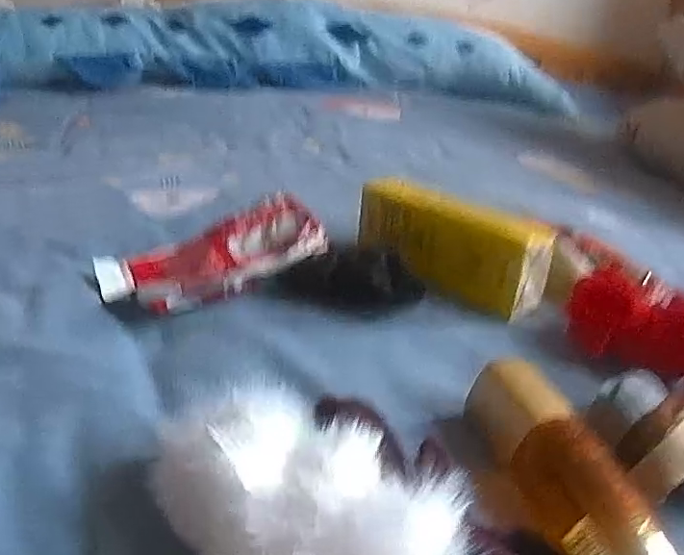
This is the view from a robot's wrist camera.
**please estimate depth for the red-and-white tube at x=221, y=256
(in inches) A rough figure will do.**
About 13 inches

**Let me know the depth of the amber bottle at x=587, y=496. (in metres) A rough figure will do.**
About 0.19 metres

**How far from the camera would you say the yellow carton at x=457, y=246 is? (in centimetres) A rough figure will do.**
About 34 centimetres

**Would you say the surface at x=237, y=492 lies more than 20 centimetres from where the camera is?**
Nope

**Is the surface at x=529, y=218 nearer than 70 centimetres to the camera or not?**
Yep

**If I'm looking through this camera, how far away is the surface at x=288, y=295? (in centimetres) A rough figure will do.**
About 32 centimetres

